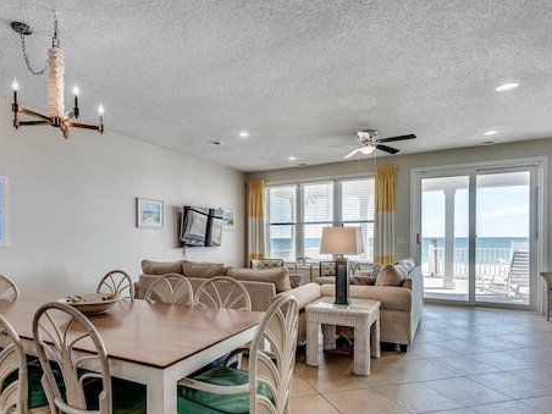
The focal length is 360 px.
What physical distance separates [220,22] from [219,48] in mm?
337

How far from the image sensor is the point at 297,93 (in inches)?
150

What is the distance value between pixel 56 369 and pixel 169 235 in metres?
3.94

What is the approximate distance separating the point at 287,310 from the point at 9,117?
12.1 ft

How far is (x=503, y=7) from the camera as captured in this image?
8.30 feet

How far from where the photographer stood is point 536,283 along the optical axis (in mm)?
6247

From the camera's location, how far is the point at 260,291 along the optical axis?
3.45 meters

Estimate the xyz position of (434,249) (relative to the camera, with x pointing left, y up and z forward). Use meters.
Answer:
(-2.79, -0.78, 6.94)

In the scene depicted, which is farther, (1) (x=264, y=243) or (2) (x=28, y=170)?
(1) (x=264, y=243)

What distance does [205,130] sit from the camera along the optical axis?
4.96 metres

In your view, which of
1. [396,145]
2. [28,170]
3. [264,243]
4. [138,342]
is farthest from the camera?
[264,243]

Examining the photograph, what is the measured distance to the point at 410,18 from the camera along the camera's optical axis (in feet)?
8.51

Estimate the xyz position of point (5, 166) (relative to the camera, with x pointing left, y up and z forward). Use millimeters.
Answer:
(2810, 422, 3477)

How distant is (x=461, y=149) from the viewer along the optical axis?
6.67 meters

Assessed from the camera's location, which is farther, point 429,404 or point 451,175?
point 451,175

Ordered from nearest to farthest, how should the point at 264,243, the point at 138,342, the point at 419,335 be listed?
the point at 138,342, the point at 419,335, the point at 264,243

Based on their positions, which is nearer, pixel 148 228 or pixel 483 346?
pixel 483 346

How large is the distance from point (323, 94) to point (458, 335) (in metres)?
3.34

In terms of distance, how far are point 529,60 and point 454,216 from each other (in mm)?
3872

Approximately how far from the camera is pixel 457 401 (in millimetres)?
2815

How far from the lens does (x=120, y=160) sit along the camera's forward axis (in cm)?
496

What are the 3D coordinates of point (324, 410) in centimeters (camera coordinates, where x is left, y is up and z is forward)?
(-32, -143, 256)

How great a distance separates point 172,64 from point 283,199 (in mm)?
5460
